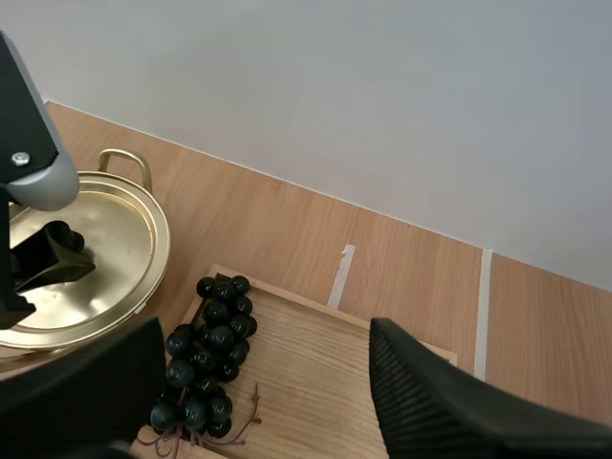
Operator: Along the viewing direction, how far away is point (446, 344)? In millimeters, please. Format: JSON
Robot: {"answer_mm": 390}
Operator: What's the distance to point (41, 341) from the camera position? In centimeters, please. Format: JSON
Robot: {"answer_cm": 27.4}
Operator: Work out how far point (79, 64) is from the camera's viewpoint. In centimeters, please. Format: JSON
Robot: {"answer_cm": 41.9}
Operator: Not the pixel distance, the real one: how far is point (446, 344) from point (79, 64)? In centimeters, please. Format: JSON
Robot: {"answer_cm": 51.3}
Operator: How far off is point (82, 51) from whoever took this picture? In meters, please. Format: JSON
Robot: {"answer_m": 0.401}
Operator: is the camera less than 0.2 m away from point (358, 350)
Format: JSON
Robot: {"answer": false}
